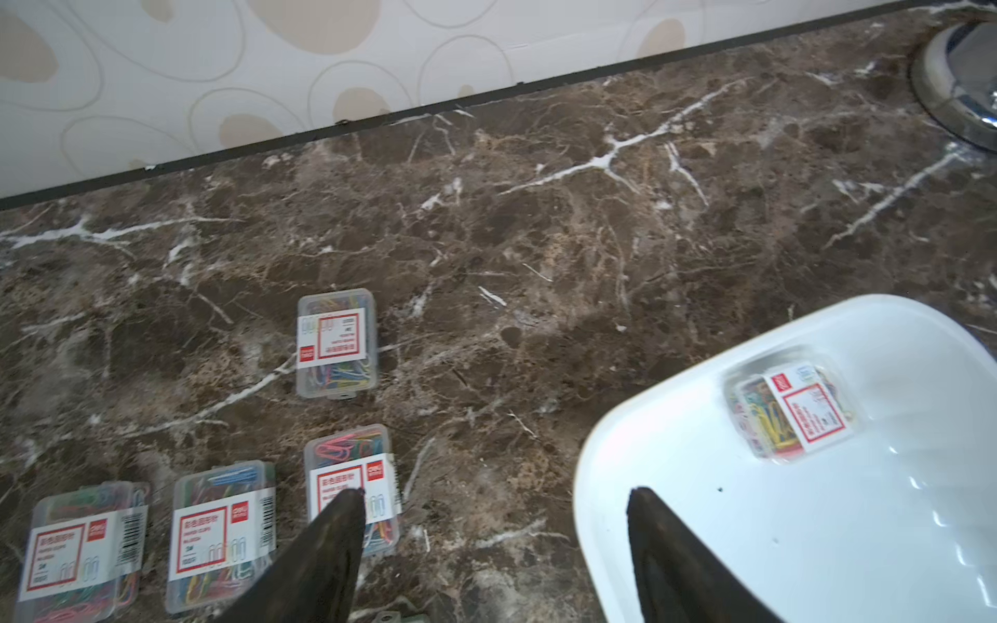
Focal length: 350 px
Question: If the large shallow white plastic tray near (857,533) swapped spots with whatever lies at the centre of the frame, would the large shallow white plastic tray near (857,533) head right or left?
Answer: Left

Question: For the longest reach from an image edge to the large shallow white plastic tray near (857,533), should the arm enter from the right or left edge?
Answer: Left

